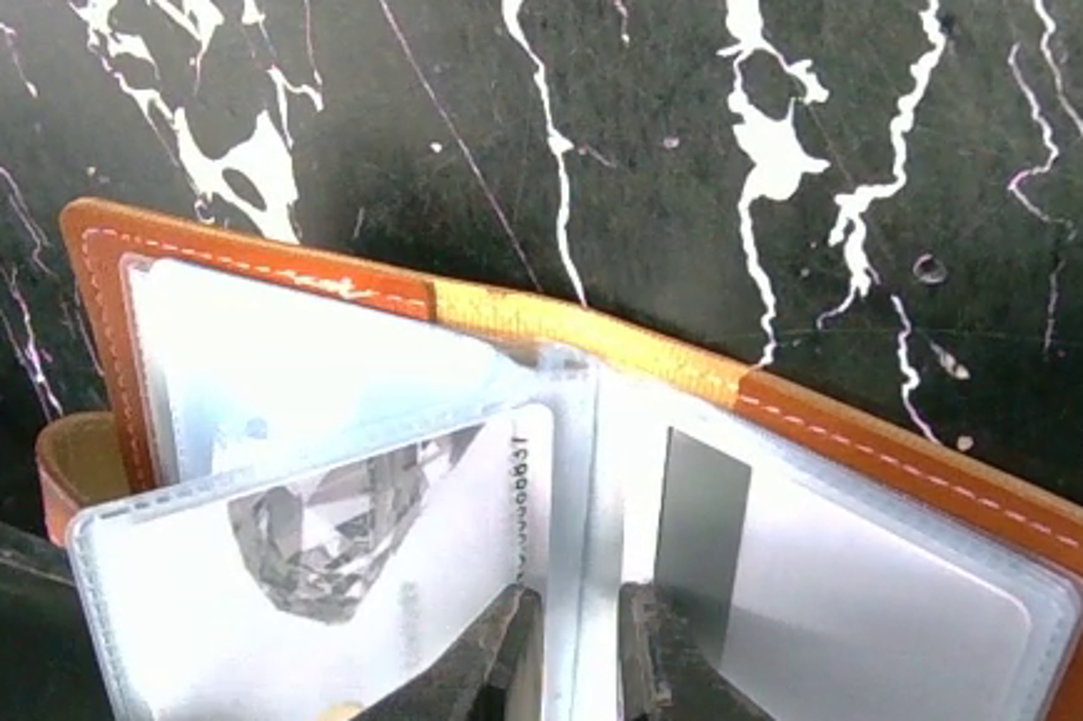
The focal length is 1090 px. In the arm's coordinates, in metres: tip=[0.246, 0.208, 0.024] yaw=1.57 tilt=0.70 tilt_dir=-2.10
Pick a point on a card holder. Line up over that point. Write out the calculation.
Card holder: at (390, 430)
Spot straight below the gripper: (579, 603)
Offset right in the image ~ -0.012 m
Offset up in the image ~ 0.032 m
Image right, in the arm's axes = (cos(yaw), sin(yaw)) = (cos(1.57), sin(1.57)) = (0.001, 1.000)
Image up, in the arm's axes = (-sin(yaw), cos(yaw)) = (-1.000, 0.001)
Move = offset right * image right + offset up * image up = -0.012 * (0.001, 1.000) + 0.032 * (-1.000, 0.001) = (-0.032, -0.012) m
Goal = tip + move = (0.246, 0.208) + (-0.032, -0.012) = (0.214, 0.196) m
Length of the move = sqrt((-0.032)**2 + (-0.012)**2) = 0.034 m
Lined up before the move (within 0.02 m)? 0.034 >= 0.02, so no
